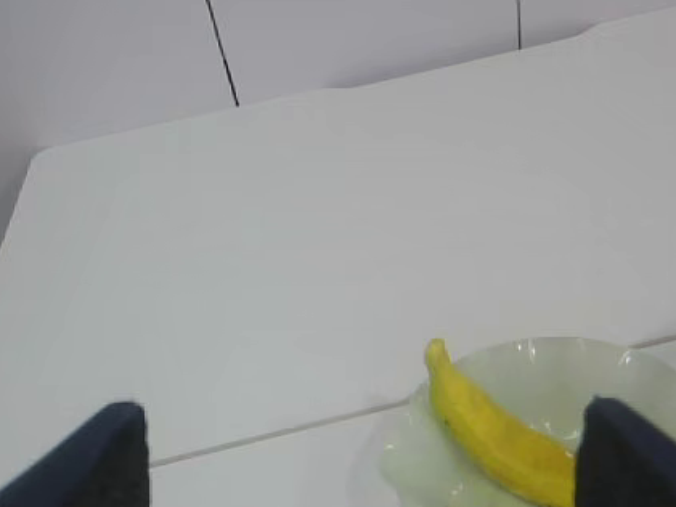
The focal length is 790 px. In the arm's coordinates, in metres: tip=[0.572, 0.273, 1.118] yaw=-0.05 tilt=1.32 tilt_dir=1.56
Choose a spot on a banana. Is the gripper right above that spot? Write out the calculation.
Banana: pixel (517, 458)
Spot straight below the gripper: below the picture
Error right in the picture ~ 0.065 m
Error up in the picture ~ 0.256 m
Picture right, in the arm's axes = (cos(yaw), sin(yaw)) = (cos(-0.05), sin(-0.05)) = (0.999, -0.050)
Picture up, in the arm's axes = (-sin(yaw), cos(yaw)) = (0.050, 0.999)
Move = error right * picture right + error up * picture up = 0.065 * (0.999, -0.050) + 0.256 * (0.050, 0.999) = (0.078, 0.252) m
Goal = tip + move = (0.572, 0.273) + (0.078, 0.252) = (0.650, 0.525) m
Distance to move = sqrt(0.078**2 + 0.252**2) = 0.264 m
Lined up (within 0.02 m)? 0.264 >= 0.02, so no
